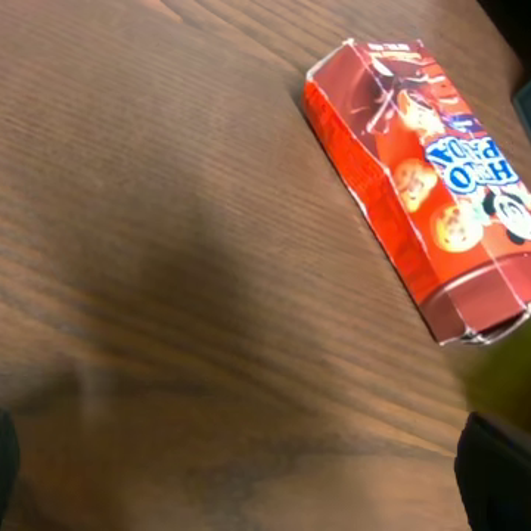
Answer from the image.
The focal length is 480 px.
How far apart sideways are the gripper tips and the red snack packet @ x=487, y=263, and in what direction in cm? A rough figure will do. Answer in a sentence. My estimate is 10 cm right.
In the direction the gripper is pointing, how far off is the red snack packet @ x=487, y=263 in cm? A rough figure will do. Tell me briefly. About 10 cm.
